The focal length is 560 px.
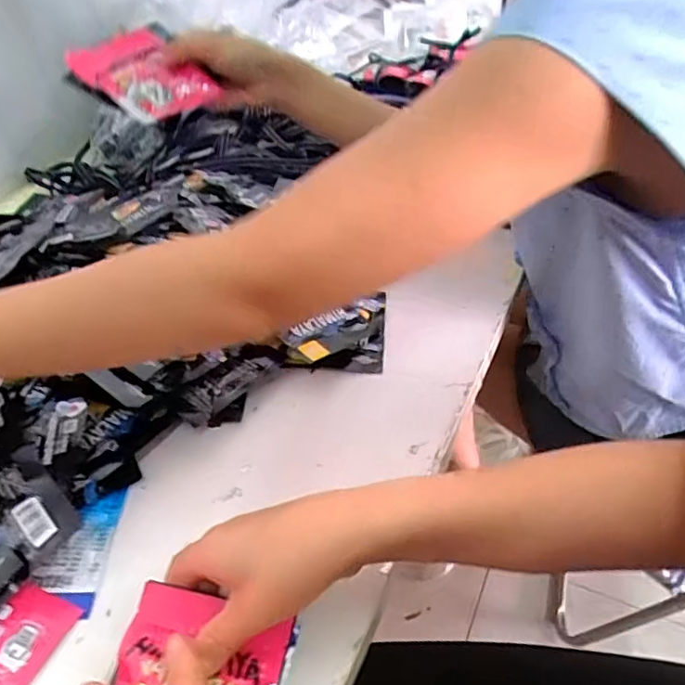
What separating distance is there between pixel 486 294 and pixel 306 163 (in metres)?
0.330

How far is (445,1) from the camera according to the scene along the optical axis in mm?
1164

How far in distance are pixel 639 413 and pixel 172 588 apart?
0.444 m

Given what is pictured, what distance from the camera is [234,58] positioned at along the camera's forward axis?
0.535 m

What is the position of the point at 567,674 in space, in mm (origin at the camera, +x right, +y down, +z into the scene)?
(180, 266, 448)

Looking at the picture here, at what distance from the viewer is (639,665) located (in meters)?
0.458

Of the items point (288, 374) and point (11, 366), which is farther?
point (288, 374)

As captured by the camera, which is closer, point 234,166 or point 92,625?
point 92,625

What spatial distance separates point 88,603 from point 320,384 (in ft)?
0.745

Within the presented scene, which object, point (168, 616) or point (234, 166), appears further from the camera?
point (234, 166)

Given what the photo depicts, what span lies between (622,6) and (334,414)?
1.030ft

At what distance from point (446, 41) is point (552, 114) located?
33.93 inches

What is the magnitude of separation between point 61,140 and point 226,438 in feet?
2.043

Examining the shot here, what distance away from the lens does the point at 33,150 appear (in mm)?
811

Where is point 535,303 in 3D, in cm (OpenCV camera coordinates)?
(19.6, -4.0, 57.6)

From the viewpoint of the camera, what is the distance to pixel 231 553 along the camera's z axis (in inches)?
11.26

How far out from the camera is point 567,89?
0.976 ft

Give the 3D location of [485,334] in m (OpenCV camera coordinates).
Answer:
(0.128, -0.007, 0.504)

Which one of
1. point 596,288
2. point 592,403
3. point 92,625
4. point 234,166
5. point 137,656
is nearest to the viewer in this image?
point 137,656

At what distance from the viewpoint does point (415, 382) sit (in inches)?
18.29

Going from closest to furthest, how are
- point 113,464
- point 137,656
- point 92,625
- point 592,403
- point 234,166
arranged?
point 137,656
point 92,625
point 113,464
point 592,403
point 234,166

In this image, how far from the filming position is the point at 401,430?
42.6cm

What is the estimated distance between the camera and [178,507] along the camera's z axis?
1.295 feet
